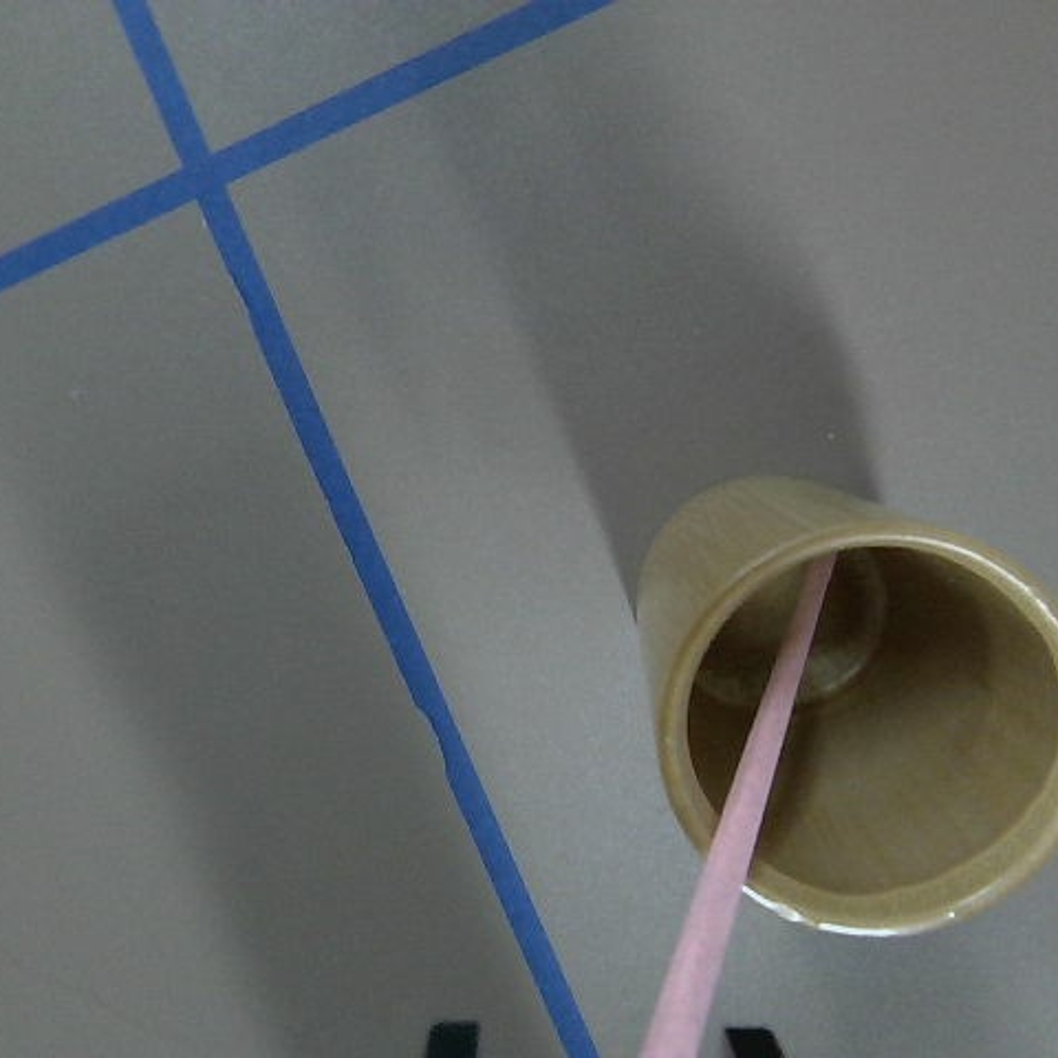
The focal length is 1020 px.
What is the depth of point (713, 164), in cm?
30.4
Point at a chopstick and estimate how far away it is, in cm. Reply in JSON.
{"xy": [763, 761], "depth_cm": 21.3}
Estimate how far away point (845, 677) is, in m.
0.310
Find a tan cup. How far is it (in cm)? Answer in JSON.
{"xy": [679, 598], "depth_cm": 22.0}
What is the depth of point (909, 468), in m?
0.311
